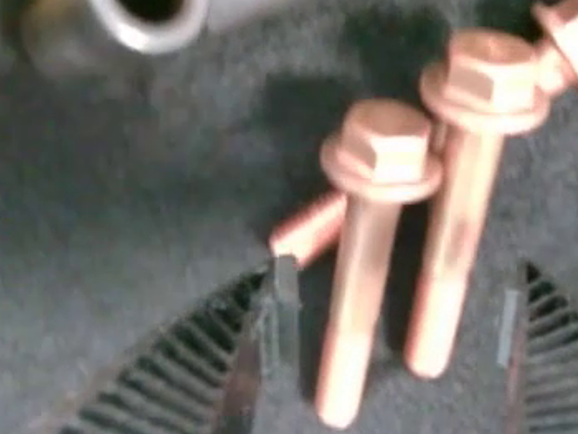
The distance between the lens and the spot at pixel (415, 433) is 17 cm.
From the viewpoint of this photo, the spot at pixel (215, 391) is 10 cm away.
The distance from the camera to the spot at pixel (174, 70) is 14 cm.
The estimated depth of the spot at pixel (18, 149) from the camera is 15 cm.
From the viewpoint of this photo, the spot at pixel (56, 202) is 15 cm away.
Measured from the camera, the spot at pixel (253, 296) is 12 cm away.
Judging by eye, the spot at pixel (504, 213) is 15 cm from the camera.
Between the spot at pixel (504, 213) and the spot at pixel (415, 433), the distance is 6 cm.
